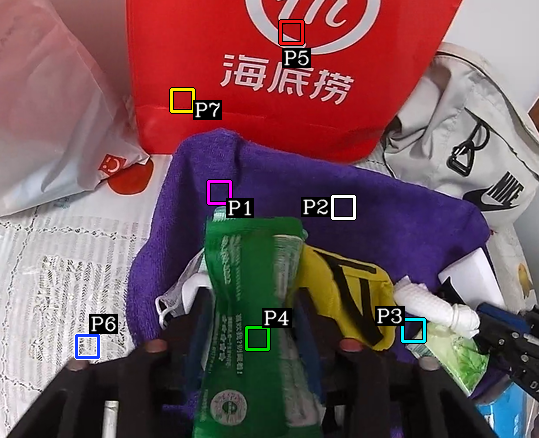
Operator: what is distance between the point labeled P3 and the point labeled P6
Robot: 0.251 m
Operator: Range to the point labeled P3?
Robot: 0.195 m
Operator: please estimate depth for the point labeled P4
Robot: 0.099 m
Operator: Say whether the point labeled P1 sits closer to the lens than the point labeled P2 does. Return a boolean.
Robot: true
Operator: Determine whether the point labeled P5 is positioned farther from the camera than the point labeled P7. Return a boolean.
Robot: false
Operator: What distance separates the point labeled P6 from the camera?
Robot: 0.129 m
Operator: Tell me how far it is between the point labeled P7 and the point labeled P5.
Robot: 0.093 m
